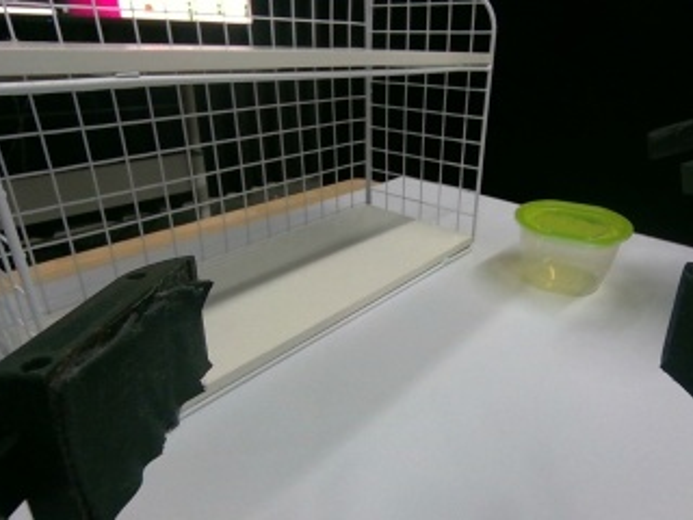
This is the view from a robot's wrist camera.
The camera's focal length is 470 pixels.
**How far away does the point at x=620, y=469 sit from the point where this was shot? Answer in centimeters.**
Depth: 24.5 centimeters.

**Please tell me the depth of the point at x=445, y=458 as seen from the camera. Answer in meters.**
Close to 0.257 meters.

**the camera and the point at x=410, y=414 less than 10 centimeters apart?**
no

